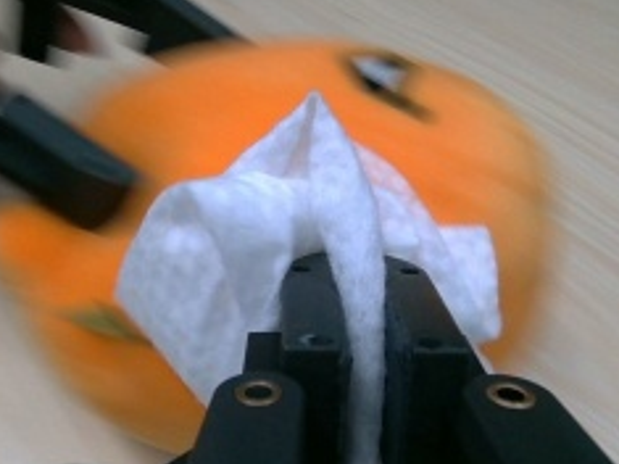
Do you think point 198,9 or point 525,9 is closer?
point 198,9

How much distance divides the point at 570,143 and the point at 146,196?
225 mm

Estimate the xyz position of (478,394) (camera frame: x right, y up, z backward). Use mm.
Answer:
(20, -20, -69)

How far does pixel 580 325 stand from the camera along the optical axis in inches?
7.85

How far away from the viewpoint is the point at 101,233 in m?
0.123

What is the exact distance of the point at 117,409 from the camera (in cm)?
11.9

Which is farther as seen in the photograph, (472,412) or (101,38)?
(101,38)

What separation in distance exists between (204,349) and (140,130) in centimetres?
6.1

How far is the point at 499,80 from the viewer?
316 mm

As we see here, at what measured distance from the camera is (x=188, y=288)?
9.7 centimetres

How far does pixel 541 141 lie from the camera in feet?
0.909

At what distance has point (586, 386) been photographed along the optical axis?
182 mm

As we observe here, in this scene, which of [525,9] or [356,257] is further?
[525,9]

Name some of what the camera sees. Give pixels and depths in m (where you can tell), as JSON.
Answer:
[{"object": "blurred plush", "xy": [446, 156]}, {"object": "wipe", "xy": [238, 243], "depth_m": 0.093}]

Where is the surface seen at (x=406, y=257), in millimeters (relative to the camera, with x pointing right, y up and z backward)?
(17, -4, -98)

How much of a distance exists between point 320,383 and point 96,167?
67 mm

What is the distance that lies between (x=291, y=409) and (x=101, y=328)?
5.8 centimetres

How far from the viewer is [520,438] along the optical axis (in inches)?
2.38
